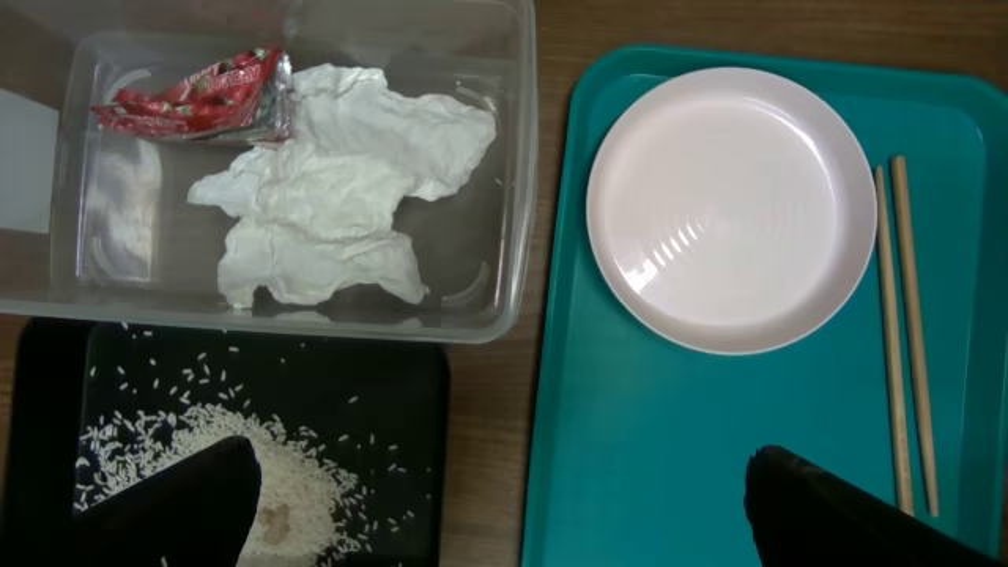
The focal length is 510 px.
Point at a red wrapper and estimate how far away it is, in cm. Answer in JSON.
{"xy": [226, 107], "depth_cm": 31.7}
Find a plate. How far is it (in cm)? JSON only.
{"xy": [733, 186], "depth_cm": 34.8}
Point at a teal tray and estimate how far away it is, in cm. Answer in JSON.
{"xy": [659, 411], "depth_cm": 34.7}
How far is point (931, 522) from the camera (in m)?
0.341
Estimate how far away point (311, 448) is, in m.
0.345
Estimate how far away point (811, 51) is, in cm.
35.5
